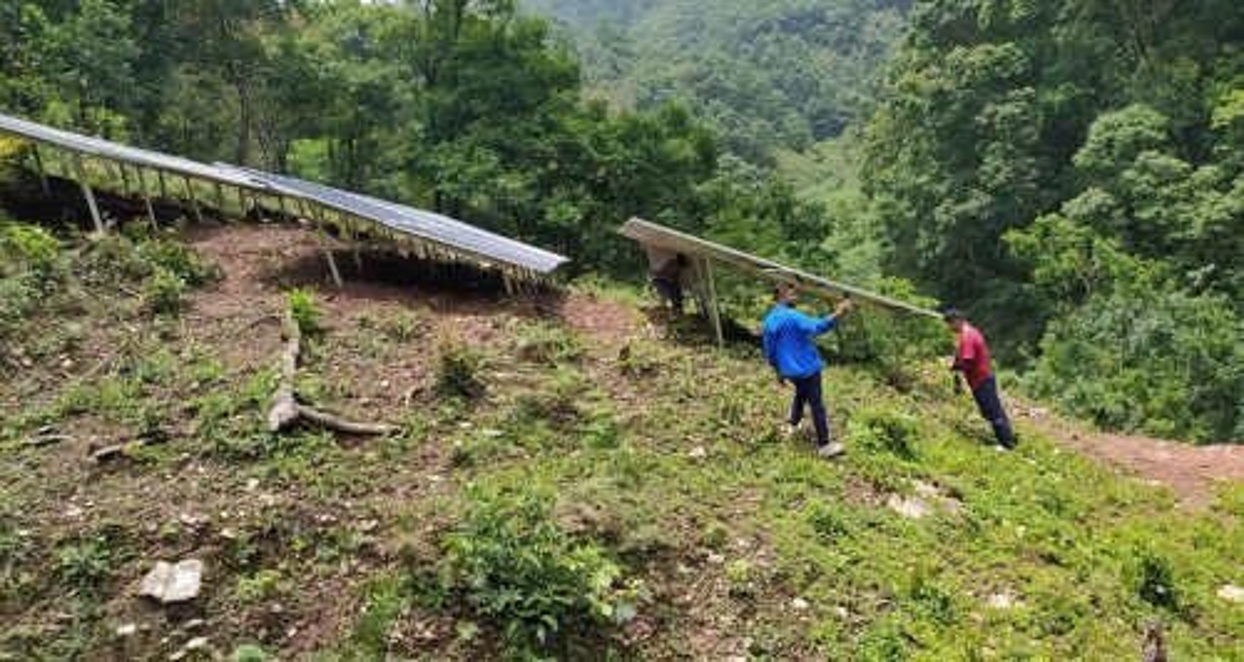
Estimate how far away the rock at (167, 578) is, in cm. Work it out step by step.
Endpoints: (140, 583), (202, 579)
Real size ≈ 35.3 cm
Size in the image = √((202 − 140)² + (583 − 579)²) = 62 px
Focal length ≈ 960 px
Depth = focal length × real size ÷ size in the image = 960 × 35.3 ÷ 62 = 546.6 cm
